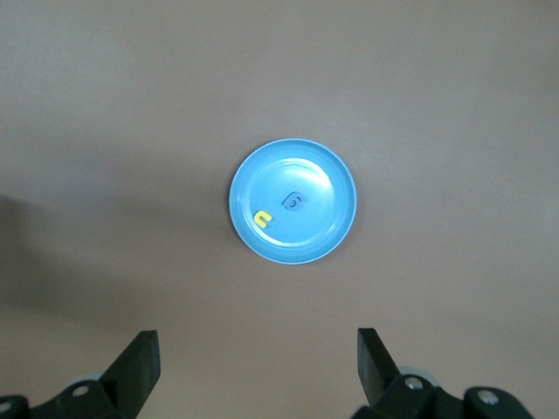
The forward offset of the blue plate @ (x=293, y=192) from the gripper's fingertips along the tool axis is 38.3 cm.
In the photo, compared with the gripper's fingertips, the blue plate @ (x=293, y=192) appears higher.
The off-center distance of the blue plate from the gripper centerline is 3.4 cm right.
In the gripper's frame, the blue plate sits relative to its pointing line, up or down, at 4.5 cm up.
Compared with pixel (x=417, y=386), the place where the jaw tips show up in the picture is higher.
